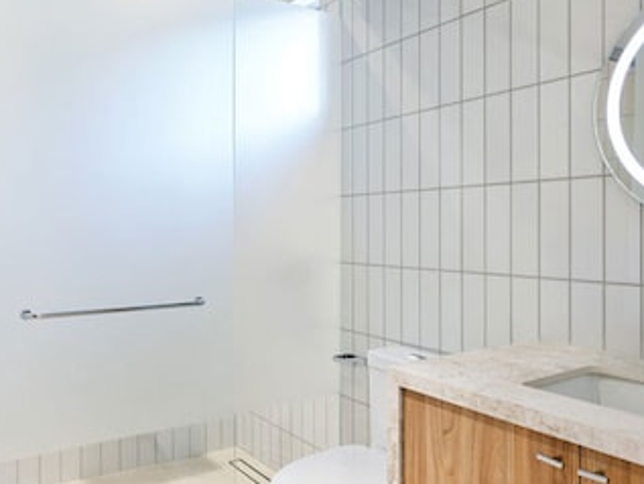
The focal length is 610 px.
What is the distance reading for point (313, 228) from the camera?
2.53m

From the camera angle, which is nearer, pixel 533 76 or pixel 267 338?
pixel 533 76

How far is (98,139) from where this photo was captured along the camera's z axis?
1.91m

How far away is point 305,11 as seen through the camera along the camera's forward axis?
8.06 ft

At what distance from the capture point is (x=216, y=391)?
2212 millimetres

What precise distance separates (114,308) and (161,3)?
1038 millimetres

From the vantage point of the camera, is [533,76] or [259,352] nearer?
[533,76]

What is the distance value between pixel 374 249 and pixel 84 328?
1.13 meters

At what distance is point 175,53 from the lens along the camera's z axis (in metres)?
2.06

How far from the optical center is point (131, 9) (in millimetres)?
1964

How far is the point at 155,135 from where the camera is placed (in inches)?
79.9

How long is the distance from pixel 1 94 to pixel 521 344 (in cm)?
168

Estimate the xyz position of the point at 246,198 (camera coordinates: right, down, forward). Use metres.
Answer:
(-0.29, -0.17, 2.29)

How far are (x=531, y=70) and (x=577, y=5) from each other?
210mm

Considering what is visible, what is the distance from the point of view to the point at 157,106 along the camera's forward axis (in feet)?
6.65

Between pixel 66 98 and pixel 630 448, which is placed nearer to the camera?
pixel 630 448

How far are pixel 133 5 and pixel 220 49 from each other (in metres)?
0.34

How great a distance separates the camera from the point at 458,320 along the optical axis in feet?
6.95

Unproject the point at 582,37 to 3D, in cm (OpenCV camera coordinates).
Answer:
(71, -57, 174)

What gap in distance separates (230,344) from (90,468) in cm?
95

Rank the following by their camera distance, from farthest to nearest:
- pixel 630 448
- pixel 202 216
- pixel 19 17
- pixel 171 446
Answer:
pixel 171 446, pixel 202 216, pixel 19 17, pixel 630 448

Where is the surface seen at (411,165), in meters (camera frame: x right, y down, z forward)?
(0.32, -0.28, 2.27)

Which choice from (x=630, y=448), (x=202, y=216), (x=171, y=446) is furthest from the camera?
(x=171, y=446)
